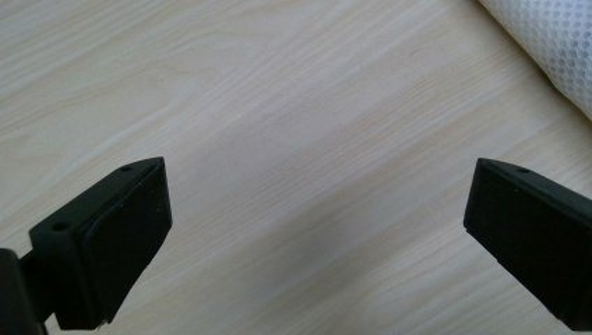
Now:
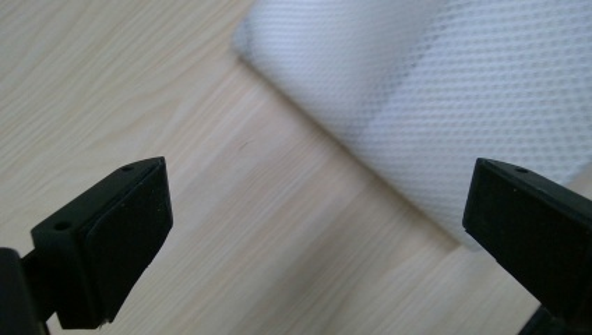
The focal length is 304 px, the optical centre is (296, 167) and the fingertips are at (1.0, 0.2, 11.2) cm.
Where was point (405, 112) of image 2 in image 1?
out of view
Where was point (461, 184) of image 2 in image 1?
out of view
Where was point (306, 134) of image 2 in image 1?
[497, 50]
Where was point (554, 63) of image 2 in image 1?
out of view
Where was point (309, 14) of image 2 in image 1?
out of view
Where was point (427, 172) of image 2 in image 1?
out of view
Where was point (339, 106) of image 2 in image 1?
[553, 25]
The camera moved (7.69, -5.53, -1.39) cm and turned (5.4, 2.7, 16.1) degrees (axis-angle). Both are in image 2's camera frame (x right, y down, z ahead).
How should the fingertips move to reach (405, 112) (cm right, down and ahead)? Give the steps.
Match in image 1: out of view, so can't triangulate
Estimated depth ≈ 17.7 cm
Right of the camera = (x - centre x) * depth / focal length = (405 - 296) * 17.7 / 304 = 6.3 cm
Down from the camera = (y - centre y) * depth / focal length = (112 - 167) * 17.7 / 304 = -3.2 cm
From the fingertips = (right, down, depth) - fingertips = (6.3, -3.2, 17.7) - (1.0, 0.2, 11.2) = (5.3, -3.4, 6.5) cm
Between the fingers? no
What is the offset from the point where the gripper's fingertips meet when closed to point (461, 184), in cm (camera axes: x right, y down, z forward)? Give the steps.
Match in image 1: out of view, so can't triangulate
Estimated depth ≈ 16.5 cm
Right of the camera = (x - centre x) * depth / focal length = (461 - 296) * 16.5 / 304 = 9.0 cm
Down from the camera = (y - centre y) * depth / focal length = (184 - 167) * 16.5 / 304 = 0.9 cm
From the fingertips = (right, down, depth) - fingertips = (9.0, 0.9, 16.5) - (1.0, 0.2, 11.2) = (8.0, 0.7, 5.3) cm
Between the fingers? no
